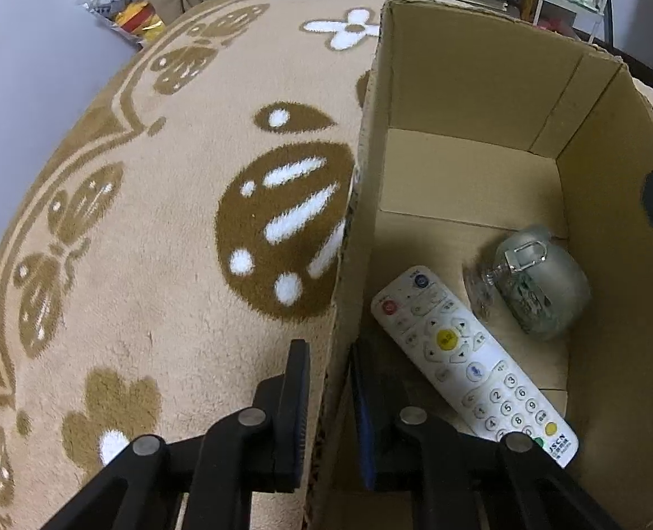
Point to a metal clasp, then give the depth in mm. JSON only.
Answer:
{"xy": [526, 255], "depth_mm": 151}

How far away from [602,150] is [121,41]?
130.9 cm

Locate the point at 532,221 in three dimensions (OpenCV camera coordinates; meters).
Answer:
(0.137, -0.029, 0.200)

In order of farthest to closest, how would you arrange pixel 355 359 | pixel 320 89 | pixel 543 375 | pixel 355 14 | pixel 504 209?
pixel 355 14 > pixel 320 89 > pixel 504 209 > pixel 543 375 > pixel 355 359

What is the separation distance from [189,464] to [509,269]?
166 mm

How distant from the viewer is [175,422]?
0.185 metres

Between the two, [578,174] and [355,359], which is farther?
[578,174]

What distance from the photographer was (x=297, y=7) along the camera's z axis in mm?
337

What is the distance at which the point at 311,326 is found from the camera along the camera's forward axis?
0.646 feet

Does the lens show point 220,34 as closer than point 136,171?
No

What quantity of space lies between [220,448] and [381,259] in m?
0.154

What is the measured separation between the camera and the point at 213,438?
70mm

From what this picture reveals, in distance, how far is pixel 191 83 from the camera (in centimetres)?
30.2

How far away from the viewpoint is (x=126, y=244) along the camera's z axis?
23.4 cm

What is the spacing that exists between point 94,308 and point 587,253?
1.123 feet

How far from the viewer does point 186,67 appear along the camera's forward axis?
319 mm

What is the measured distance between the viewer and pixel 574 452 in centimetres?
13.3

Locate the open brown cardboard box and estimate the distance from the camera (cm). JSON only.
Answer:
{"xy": [612, 255], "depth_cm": 14.1}

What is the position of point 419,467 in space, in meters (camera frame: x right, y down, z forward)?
(0.020, 0.045, 0.065)
